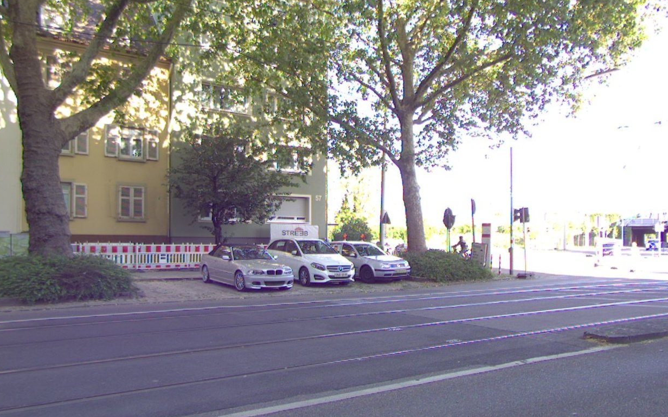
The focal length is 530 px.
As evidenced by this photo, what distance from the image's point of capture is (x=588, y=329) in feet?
26.1

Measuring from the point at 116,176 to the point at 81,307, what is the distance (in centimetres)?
1699

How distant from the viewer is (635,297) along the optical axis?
13.2 meters

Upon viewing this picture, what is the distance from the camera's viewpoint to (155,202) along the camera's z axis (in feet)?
89.3

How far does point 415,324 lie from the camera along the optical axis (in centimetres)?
867

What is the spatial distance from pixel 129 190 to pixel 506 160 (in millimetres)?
18205

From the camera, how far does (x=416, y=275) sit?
1998cm

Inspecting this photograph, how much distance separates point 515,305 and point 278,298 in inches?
205

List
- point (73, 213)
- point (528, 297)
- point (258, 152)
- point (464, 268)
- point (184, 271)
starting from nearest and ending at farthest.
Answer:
point (528, 297)
point (184, 271)
point (464, 268)
point (73, 213)
point (258, 152)

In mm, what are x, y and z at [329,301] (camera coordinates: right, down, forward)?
(-98, 1967, 11581)

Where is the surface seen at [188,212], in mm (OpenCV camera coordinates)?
(-7683, 223, 27841)

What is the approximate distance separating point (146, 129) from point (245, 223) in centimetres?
717

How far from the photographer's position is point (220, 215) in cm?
2545

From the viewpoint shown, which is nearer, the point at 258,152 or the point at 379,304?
the point at 379,304

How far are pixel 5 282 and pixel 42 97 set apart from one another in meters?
4.85

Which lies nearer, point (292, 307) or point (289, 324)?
point (289, 324)

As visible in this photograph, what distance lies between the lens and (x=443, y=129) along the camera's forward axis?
2495cm

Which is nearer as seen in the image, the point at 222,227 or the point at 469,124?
the point at 222,227

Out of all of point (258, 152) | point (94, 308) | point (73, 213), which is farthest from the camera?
point (258, 152)

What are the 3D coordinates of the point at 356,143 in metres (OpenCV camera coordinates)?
(0.84, -2.34, 20.46)

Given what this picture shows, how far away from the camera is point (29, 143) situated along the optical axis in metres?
13.6

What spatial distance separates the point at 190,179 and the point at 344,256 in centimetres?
1203

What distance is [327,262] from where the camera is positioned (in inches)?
691
